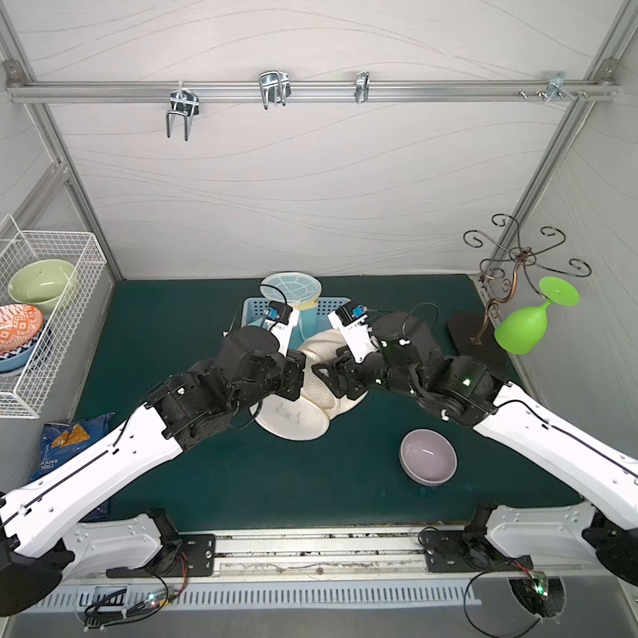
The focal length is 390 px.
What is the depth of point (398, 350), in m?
0.51
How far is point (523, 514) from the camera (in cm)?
60.3
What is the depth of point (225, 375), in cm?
49.4
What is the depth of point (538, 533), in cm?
55.2
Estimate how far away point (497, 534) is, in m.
0.63
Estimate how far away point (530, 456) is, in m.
0.46
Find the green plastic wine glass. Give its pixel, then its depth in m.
(522, 329), 0.815 m
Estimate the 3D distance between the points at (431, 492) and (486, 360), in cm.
39.1
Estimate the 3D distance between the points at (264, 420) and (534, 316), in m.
0.59
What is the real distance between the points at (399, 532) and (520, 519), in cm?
26.4
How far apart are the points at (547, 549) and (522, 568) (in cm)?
24.6
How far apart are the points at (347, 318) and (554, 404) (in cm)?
72.9
